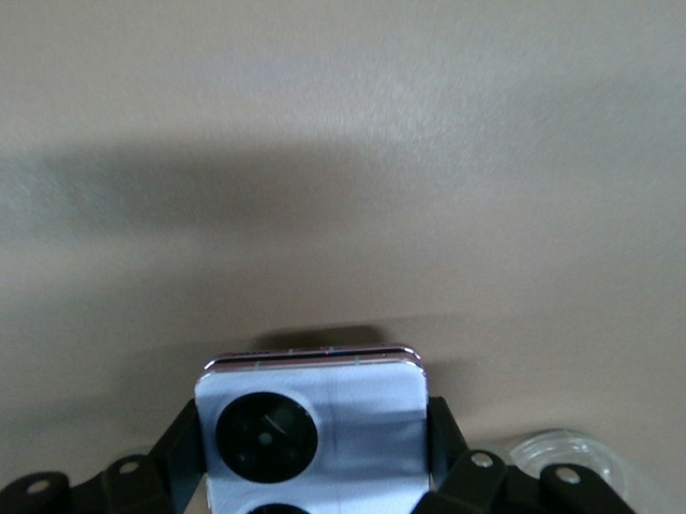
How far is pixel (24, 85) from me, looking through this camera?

13.3 centimetres

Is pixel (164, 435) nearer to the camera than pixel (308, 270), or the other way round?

Pixel (164, 435)

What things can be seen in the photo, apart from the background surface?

A phone, black gripper fingers, a clear round object

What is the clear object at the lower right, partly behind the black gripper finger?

A clear, round plastic-looking object

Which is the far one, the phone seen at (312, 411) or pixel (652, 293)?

Pixel (652, 293)

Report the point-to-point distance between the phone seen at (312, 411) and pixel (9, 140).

13.4 centimetres

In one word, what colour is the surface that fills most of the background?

Beige

